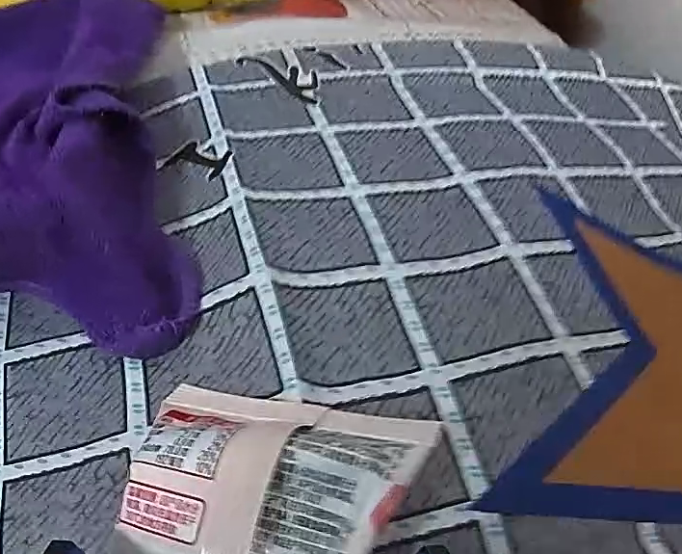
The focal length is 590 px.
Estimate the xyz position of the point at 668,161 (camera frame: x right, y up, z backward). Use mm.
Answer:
(158, 62, -253)

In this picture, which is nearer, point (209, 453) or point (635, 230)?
point (209, 453)

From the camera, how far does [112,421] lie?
14.5cm

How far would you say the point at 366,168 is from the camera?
220 millimetres

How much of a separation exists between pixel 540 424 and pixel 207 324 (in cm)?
9.7

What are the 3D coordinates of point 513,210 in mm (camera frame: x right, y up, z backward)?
(63, 26, -210)

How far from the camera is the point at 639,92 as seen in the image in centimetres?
29.7

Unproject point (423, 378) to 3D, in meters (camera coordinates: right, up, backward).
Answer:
(0.022, -0.027, -0.158)

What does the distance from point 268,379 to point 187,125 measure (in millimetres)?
130

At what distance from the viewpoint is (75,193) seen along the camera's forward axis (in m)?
0.16

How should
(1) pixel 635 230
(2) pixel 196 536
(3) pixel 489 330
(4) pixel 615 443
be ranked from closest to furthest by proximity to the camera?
(2) pixel 196 536 → (4) pixel 615 443 → (3) pixel 489 330 → (1) pixel 635 230

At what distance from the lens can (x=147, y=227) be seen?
7.04 inches

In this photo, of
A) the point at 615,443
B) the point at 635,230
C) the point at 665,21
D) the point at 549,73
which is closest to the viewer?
the point at 615,443

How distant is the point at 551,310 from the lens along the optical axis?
0.18m

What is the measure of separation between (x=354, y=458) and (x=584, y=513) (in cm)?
6.6

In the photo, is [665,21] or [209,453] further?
[665,21]

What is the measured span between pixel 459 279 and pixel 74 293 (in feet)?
0.38

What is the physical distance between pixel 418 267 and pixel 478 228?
3.1 cm

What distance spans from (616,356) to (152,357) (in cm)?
13.8

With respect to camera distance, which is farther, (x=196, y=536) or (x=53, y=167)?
(x=53, y=167)

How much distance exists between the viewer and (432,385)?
6.16 inches

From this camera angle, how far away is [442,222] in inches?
7.98

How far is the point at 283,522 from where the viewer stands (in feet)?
0.34
